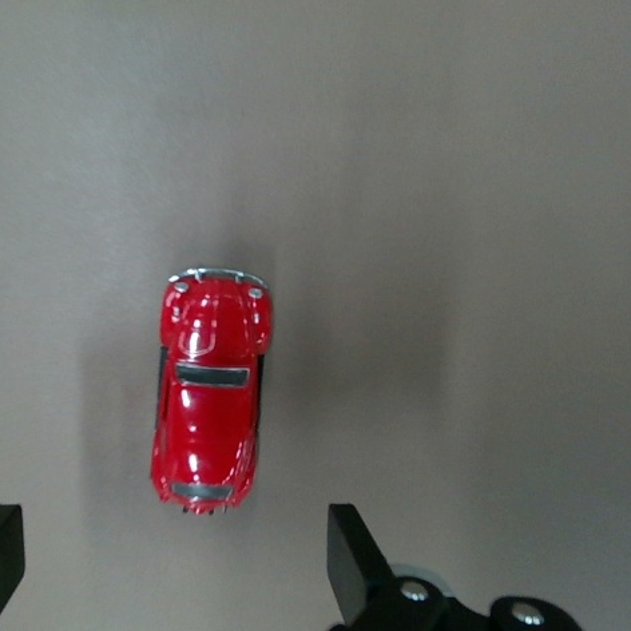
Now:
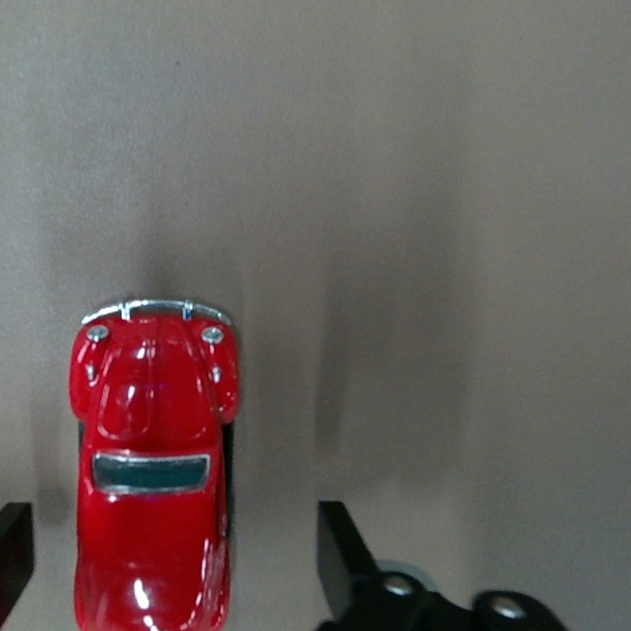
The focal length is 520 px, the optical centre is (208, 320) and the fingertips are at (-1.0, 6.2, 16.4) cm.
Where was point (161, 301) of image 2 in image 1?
[221, 269]
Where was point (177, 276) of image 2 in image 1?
[233, 252]
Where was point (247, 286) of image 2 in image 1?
[281, 263]
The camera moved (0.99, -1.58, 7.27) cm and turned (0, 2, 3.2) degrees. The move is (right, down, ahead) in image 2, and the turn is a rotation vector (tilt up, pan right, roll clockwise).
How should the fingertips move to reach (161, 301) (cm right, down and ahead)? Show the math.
In image 1: (221, 269)
Lens distortion: small
Without the rotation = (221, 269) rotated by (0, -2, -3.2) degrees = (200, 269)
Parallax in x = 200 - 161 = 39 px
Pixels from centre = 200 - 208 = -8 px
Depth = (focal length * move right - pixels from centre * move ahead) / parallax = (520 * 0.99 - (-8) * 7.27) / 39 = (514.8 - (-58.16)) / 39 = 572.96 / 39 = 14.7 cm
Right of the camera = (x - centre x) * depth / focal length = (161 - 208) * 14.7 / 520 = -1.3 cm
Down from the camera = (y - centre y) * depth / focal length = (301 - 320) * 14.7 / 520 = -0.5 cm
Offset = (right, down, depth) - fingertips = (-1.3, -0.5, 14.7) - (-1.0, 6.2, 16.4) = (-0.3, -6.7, -1.7) cm
Between the fingers? no
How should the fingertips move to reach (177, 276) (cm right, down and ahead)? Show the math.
In image 1: (233, 252)
Lens distortion: small
Without the rotation = (233, 252) rotated by (0, -2, -3.2) degrees = (211, 251)
Parallax in x = 211 - 177 = 34 px
Pixels from centre = 211 - 208 = 3 px
Depth = (focal length * move right - pixels from centre * move ahead) / parallax = (520 * 0.99 - 3 * 7.27) / 34 = (514.8 - 21.81) / 34 = 492.99 / 34 = 14.5 cm
Right of the camera = (x - centre x) * depth / focal length = (177 - 208) * 14.5 / 520 = -0.9 cm
Down from the camera = (y - centre y) * depth / focal length = (276 - 320) * 14.5 / 520 = -1.2 cm
Offset = (right, down, depth) - fingertips = (-0.9, -1.2, 14.5) - (-1.0, 6.2, 16.4) = (0.1, -7.4, -1.9) cm
Between the fingers? no
